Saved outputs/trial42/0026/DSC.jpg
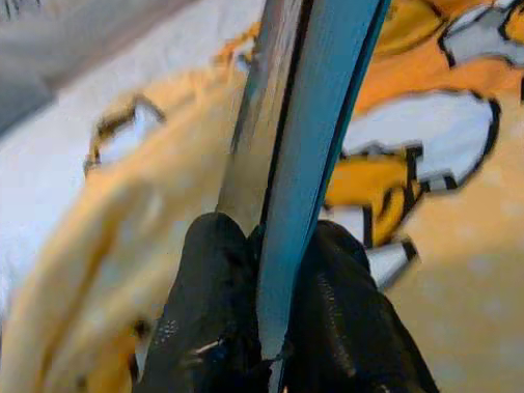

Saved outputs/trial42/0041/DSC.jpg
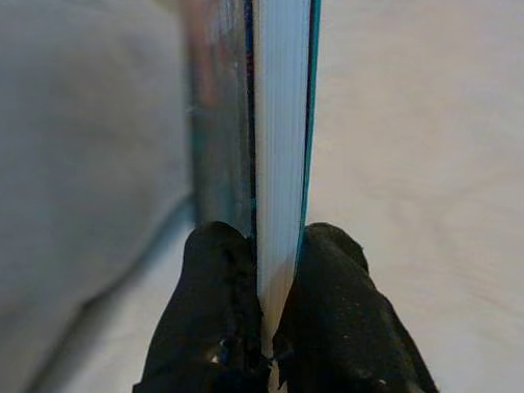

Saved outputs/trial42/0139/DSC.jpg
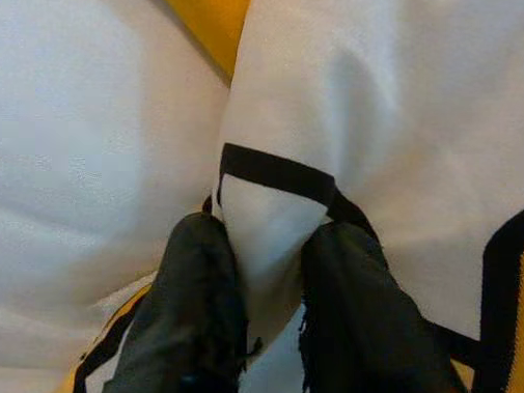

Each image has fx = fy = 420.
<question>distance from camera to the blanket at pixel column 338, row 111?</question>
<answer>0.078 meters.</answer>
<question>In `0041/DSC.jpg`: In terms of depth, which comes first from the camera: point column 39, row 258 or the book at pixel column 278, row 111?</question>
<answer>The book at pixel column 278, row 111.</answer>
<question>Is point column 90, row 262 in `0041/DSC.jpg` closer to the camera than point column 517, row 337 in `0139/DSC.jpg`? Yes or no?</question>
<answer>No.</answer>
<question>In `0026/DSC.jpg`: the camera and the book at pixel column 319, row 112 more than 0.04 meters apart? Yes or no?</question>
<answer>Yes.</answer>
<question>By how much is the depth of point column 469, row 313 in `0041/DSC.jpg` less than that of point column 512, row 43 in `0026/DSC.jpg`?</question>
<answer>0.096 meters.</answer>
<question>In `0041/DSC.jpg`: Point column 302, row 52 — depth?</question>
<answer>0.066 meters.</answer>
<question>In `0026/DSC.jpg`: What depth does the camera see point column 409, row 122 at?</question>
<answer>0.331 meters.</answer>
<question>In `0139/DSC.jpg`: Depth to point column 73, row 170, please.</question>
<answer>0.098 meters.</answer>
